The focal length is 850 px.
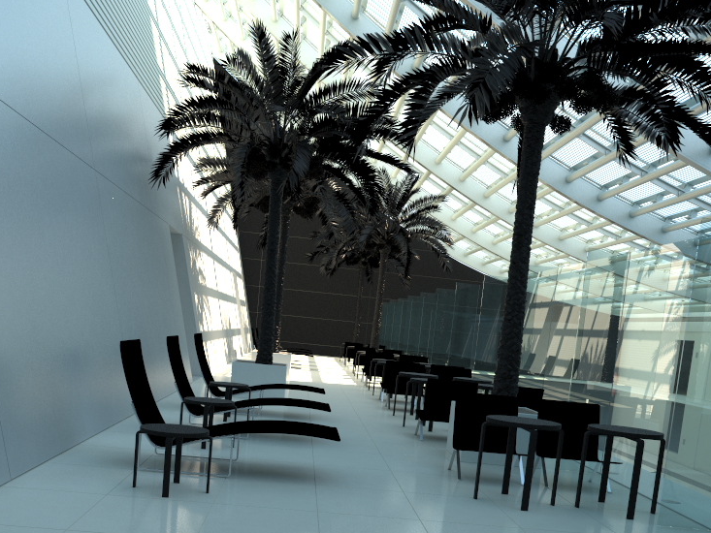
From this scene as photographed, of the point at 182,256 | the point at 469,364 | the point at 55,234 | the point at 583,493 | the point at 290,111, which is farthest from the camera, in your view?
the point at 182,256

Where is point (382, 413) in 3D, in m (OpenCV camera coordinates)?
(0.49, 2.60, 14.96)

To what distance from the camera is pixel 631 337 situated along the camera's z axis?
31.7 feet

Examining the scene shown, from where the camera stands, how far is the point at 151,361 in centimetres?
1344

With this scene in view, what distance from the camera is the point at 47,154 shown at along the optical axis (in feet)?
30.9

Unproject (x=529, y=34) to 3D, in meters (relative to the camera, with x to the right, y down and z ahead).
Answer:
(3.14, -4.09, 16.49)

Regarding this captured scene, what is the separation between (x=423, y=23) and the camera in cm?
1157

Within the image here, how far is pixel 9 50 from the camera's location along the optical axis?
875cm

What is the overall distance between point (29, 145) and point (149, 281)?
586cm

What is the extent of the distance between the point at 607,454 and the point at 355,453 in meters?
3.02

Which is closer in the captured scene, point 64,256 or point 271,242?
point 64,256

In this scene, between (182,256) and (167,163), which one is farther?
(182,256)

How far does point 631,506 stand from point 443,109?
53.6 feet

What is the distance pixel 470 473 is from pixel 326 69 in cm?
500

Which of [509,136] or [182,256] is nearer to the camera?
[182,256]

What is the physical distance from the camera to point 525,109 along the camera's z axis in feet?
35.1

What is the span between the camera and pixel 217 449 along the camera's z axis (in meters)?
9.10

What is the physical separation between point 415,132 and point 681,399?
4.11m

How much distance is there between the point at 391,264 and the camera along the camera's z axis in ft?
123

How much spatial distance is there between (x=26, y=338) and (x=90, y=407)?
6.35 feet

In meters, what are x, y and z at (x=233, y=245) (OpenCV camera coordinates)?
(-5.14, -0.81, 36.44)

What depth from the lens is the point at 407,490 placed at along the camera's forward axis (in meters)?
7.68

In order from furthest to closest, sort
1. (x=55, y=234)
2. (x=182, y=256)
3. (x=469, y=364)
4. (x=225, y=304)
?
(x=225, y=304) > (x=182, y=256) > (x=469, y=364) > (x=55, y=234)
